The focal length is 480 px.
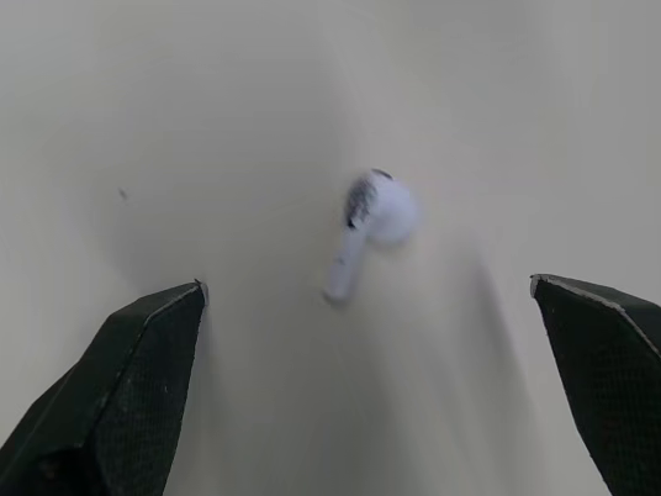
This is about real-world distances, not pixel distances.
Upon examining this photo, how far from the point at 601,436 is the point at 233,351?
2.78 inches

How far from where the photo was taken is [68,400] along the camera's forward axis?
6.0 cm

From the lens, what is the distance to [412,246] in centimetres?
11.6

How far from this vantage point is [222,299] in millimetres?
104

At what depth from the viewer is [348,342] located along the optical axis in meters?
0.113

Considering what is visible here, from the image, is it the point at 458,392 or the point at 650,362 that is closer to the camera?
the point at 650,362

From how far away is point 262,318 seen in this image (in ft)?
0.349

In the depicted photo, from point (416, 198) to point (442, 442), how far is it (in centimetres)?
6.2

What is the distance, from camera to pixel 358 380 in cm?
11.5

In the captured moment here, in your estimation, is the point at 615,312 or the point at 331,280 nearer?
the point at 615,312

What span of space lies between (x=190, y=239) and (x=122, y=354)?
1.53 inches

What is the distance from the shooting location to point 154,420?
74 millimetres

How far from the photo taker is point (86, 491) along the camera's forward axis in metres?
0.058

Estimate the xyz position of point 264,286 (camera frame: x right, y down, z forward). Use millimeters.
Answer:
(-15, 9, 106)

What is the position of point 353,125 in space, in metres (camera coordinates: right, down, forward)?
(0.005, -0.028, 0.110)

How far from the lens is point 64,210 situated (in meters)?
0.094

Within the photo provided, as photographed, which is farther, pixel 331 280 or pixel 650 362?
pixel 331 280

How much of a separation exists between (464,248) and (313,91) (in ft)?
0.174

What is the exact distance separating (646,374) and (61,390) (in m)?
0.078

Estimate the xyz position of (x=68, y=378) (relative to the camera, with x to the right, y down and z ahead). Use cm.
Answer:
(-3.5, 1.7, 6.4)
